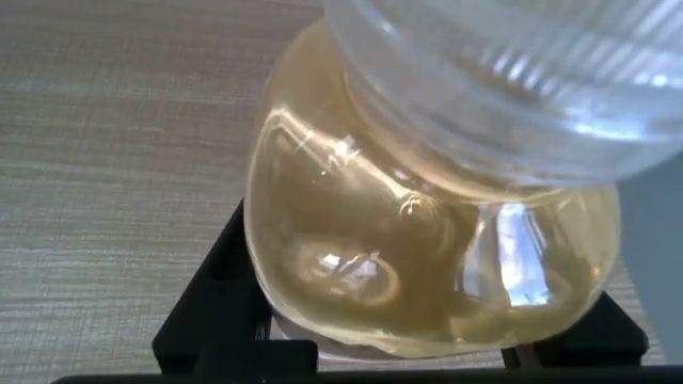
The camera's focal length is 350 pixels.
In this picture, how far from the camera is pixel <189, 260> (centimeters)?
About 16.9 centimeters.
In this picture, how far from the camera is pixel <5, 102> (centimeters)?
About 18.7 centimeters.
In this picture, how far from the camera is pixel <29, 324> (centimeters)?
About 14.4 centimeters.
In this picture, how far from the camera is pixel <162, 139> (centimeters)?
About 19.6 centimeters.
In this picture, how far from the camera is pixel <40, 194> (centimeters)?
About 16.8 centimeters.
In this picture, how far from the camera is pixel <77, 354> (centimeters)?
About 14.3 centimeters.
